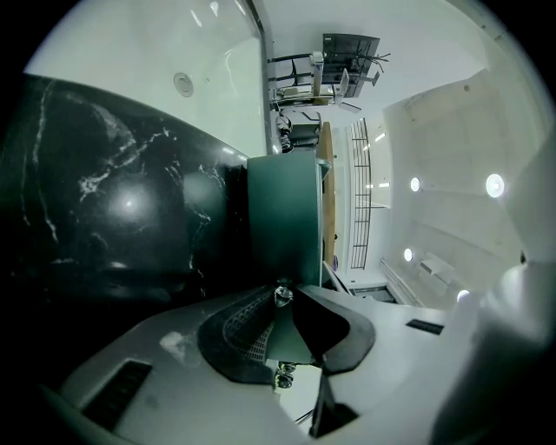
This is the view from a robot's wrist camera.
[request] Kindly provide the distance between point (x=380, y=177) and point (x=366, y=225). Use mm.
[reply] 2474mm
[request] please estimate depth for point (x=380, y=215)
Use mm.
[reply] 5375mm
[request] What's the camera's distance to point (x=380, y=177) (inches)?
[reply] 207.1in
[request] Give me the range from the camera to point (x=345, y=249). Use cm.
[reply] 565.3cm
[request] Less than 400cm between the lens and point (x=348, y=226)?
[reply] no
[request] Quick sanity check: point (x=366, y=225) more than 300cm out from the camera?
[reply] yes
